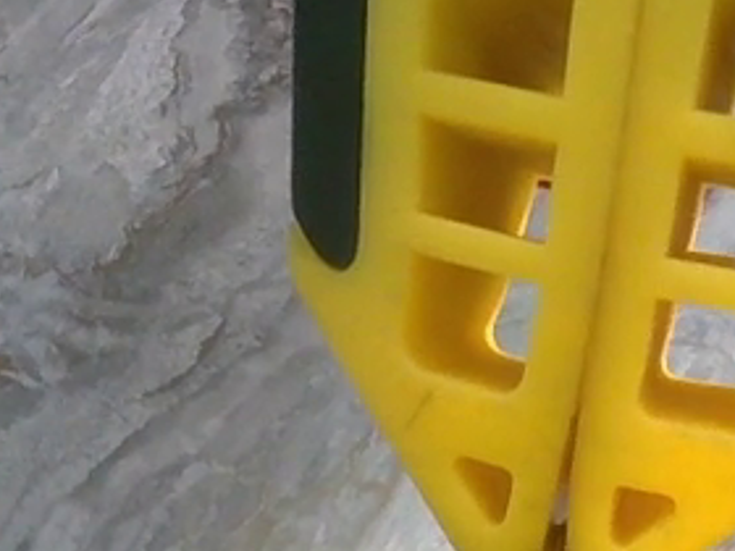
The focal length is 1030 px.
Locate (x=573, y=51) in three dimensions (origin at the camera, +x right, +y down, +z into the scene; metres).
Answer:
(0.014, -0.015, 0.070)

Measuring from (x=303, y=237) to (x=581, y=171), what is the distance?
0.077 feet

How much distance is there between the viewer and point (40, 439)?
0.35 metres

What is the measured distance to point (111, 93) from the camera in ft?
1.59

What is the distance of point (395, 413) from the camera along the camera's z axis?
8.6cm

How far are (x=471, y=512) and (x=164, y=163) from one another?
376 millimetres

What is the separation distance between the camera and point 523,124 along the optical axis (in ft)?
0.24

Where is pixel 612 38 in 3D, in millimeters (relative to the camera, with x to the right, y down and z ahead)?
(17, -16, 69)

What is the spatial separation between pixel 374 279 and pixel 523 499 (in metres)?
0.02

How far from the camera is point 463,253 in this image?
0.256 ft

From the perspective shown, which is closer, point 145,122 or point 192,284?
point 192,284

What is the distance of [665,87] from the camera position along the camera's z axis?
0.224ft

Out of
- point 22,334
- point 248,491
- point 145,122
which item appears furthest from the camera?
point 145,122

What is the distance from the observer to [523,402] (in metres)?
0.08

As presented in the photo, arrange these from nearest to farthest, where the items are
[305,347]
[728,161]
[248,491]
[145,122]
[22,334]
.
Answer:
[728,161]
[248,491]
[305,347]
[22,334]
[145,122]

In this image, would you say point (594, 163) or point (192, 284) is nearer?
point (594, 163)

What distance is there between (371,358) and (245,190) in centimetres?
34.7

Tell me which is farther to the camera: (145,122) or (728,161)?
(145,122)

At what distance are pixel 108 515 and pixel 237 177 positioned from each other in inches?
6.19

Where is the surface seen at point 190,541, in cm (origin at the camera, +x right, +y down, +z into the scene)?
(-5.3, 8.0, 31.5)

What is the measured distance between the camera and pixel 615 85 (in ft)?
0.23

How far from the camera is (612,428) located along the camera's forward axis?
0.257 ft

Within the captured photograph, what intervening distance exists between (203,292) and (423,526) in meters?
0.13
